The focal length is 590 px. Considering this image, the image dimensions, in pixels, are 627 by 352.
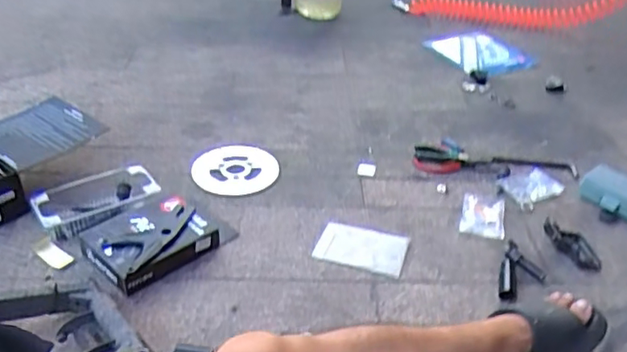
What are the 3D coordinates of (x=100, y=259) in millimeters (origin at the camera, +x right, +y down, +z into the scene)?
(-333, 131, 922)

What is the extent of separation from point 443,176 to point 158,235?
572 millimetres

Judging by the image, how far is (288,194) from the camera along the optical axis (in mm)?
1132

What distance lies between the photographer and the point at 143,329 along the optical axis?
0.838m

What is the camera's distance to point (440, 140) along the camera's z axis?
129.6 centimetres

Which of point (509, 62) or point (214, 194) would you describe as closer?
point (214, 194)

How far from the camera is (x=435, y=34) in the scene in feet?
6.661

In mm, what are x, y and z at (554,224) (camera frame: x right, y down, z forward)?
(436, 88, 1061)

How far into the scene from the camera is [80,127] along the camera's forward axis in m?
1.079

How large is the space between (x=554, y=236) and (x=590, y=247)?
0.212 feet

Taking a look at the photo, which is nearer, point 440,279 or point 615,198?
point 440,279

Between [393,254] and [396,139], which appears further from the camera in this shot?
[396,139]

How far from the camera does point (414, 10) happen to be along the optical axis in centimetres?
196.4

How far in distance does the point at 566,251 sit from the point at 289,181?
1.720 ft

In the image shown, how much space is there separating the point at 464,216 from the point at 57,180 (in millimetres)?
752

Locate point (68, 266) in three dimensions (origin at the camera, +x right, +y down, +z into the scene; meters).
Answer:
(-0.387, 0.143, 0.935)

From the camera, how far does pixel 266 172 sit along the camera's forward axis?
46.34 inches

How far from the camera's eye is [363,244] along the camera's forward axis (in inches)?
39.79

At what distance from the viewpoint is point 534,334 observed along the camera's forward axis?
75.4cm

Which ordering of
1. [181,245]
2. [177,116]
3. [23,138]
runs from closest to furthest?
[181,245], [23,138], [177,116]

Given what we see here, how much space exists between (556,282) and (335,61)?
0.939 meters

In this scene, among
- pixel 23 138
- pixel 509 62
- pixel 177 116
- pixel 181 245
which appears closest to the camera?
pixel 181 245

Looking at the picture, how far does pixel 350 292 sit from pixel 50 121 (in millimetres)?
635
